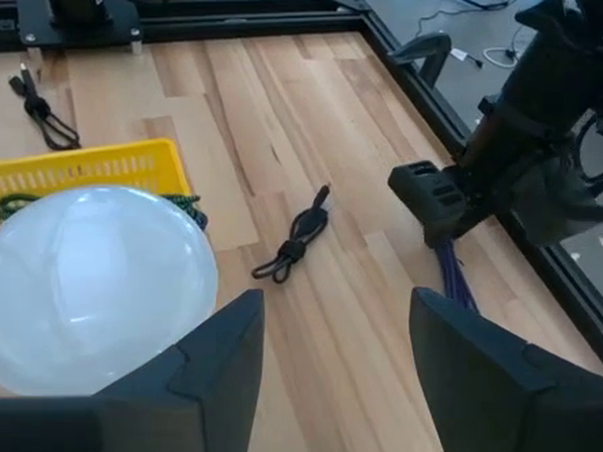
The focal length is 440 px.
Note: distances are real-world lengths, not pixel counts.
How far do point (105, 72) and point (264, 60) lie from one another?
18.8cm

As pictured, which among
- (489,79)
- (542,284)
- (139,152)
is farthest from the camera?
(489,79)

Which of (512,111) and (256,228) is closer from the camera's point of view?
(512,111)

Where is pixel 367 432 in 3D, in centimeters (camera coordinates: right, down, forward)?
(4.7, 14.9, 31.5)

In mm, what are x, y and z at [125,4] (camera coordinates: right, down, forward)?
(-210, -264, 525)

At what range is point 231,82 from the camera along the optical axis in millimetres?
520

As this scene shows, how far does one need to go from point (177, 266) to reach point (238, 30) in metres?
0.478

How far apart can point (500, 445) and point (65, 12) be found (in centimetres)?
57.1

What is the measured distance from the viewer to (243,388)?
0.258 feet

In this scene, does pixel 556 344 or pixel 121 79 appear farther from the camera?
pixel 121 79

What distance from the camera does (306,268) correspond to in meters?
0.388

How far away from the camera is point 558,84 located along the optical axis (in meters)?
0.286

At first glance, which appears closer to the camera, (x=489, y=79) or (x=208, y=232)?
(x=208, y=232)

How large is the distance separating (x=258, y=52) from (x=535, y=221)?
1.301ft

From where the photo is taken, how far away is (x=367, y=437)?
31.3 centimetres

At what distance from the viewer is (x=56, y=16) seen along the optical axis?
487 millimetres

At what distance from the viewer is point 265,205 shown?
42.1 centimetres

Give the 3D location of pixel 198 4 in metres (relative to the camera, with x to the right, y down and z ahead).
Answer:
(-0.134, -0.289, 0.576)

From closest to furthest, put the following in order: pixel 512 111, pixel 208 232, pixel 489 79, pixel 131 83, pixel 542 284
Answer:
pixel 512 111
pixel 208 232
pixel 542 284
pixel 131 83
pixel 489 79

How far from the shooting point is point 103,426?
35 millimetres

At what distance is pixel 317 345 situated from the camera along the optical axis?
34.8cm

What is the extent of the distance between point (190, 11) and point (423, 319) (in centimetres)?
58.8

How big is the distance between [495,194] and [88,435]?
0.360 metres
